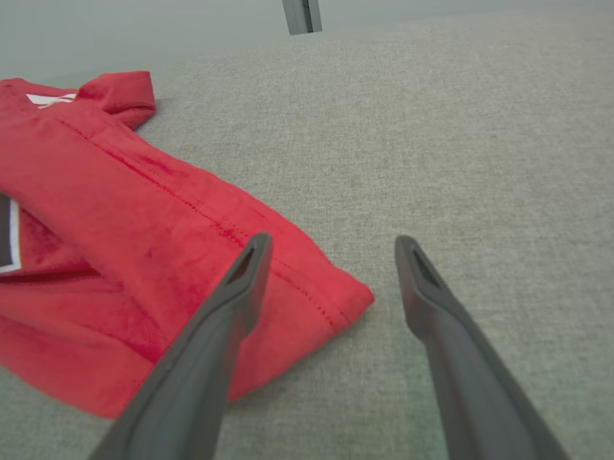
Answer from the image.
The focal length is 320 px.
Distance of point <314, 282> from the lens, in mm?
Relative to the camera, point <314, 282> sits at a depth of 117 mm.
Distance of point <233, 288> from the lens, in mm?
Relative to the camera, point <233, 288> sits at a depth of 84 mm.
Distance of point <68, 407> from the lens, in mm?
Relative to the camera, point <68, 407> sits at a depth of 119 mm.
